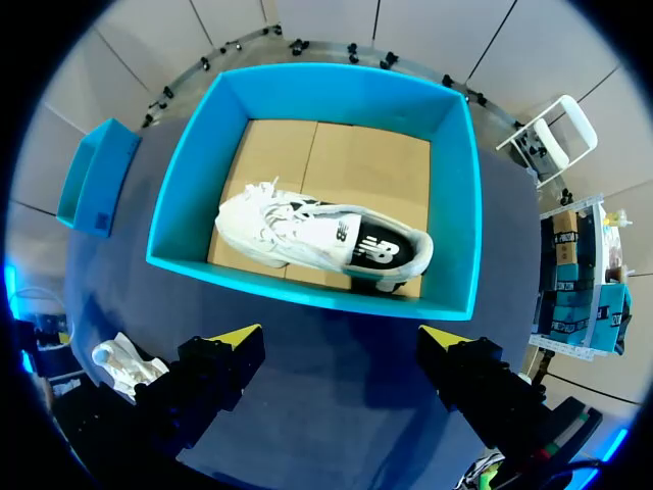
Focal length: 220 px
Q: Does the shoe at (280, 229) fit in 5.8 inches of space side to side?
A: Yes.
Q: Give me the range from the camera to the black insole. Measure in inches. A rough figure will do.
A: 11 inches.
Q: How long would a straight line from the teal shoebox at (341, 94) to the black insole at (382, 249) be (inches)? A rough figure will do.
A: 10 inches.
